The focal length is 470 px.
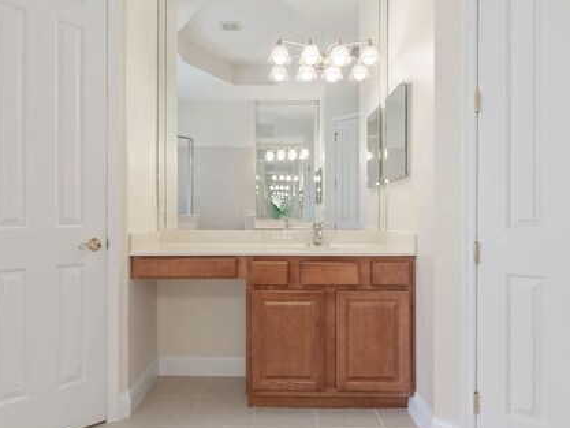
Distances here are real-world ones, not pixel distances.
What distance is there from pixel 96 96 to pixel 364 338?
1.88 metres

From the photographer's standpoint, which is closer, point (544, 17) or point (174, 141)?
point (544, 17)

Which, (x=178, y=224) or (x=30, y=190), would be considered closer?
(x=30, y=190)

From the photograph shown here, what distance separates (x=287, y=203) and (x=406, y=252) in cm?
92

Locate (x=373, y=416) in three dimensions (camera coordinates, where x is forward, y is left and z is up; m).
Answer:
(2.55, -0.47, -1.09)

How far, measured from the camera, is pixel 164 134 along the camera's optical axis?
3.07 meters

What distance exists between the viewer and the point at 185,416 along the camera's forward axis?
8.20 ft

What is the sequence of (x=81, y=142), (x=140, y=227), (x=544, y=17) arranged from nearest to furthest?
1. (x=544, y=17)
2. (x=81, y=142)
3. (x=140, y=227)

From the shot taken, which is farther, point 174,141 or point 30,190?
point 174,141

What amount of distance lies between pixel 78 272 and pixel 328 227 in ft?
5.32

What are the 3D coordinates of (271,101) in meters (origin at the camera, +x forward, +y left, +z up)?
(3.20, 0.10, 0.77)

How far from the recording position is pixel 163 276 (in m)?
2.57

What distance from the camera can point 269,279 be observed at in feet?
8.43

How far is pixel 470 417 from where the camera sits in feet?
6.89

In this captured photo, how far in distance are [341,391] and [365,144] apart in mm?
1572

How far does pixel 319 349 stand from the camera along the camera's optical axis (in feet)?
8.42

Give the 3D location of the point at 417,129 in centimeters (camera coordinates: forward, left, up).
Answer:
(248, -68, 44)

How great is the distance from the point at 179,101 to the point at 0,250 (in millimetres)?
1570

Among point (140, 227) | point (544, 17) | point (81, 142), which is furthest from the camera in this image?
point (140, 227)

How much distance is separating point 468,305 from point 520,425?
1.65 feet

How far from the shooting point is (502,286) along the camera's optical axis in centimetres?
201

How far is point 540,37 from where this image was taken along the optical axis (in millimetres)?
1910

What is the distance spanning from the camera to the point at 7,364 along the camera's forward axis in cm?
199
